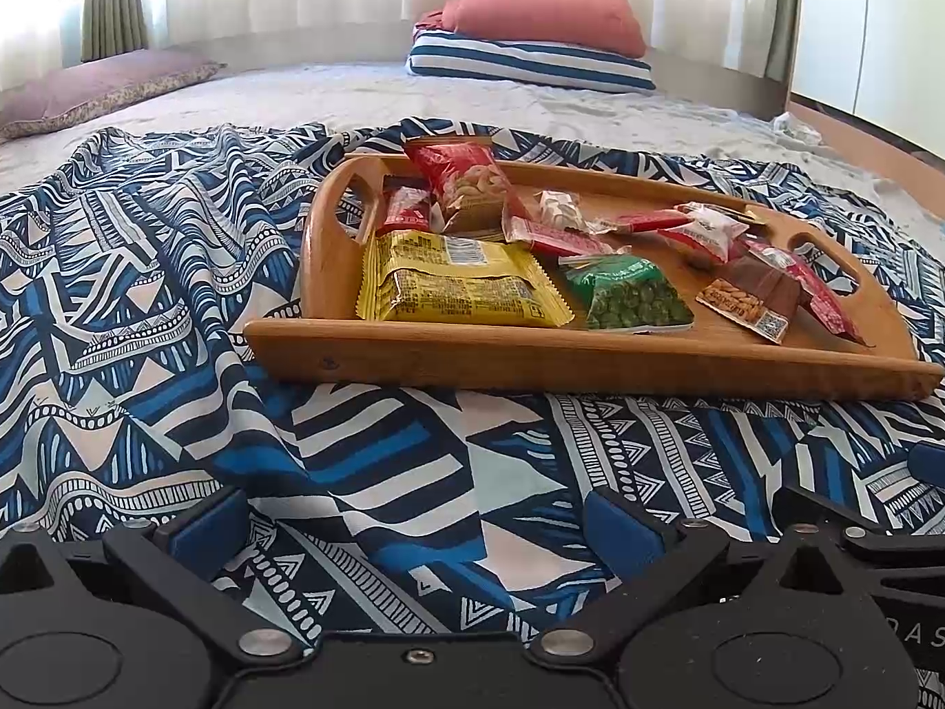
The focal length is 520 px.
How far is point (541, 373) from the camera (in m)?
0.19
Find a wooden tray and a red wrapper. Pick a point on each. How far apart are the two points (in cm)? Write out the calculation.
Wooden tray: pixel (320, 346), depth ~ 18.2 cm
Red wrapper: pixel (408, 197), depth ~ 29.6 cm
Difference across the image ~ 9.9 cm
Depth difference = 29.6 - 18.2 = 11.4 cm
Straight-line distance = sqrt(difference across the image**2 + depth difference**2) = sqrt(9.9**2 + 11.4**2) = 15.1 cm
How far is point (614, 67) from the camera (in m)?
1.07
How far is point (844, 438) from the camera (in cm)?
17.2
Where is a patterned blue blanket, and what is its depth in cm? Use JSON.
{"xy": [64, 371], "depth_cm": 18.3}
